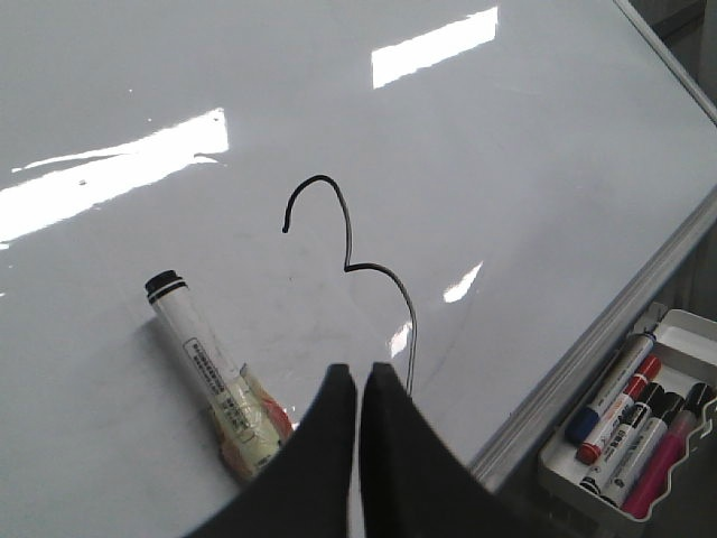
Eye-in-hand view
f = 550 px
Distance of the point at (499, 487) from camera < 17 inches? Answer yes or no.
yes
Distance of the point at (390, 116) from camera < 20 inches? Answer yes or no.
yes
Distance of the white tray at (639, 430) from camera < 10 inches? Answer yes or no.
no
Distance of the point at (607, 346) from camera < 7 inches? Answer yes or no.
no
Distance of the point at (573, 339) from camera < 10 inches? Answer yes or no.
no
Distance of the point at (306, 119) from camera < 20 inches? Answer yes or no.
yes
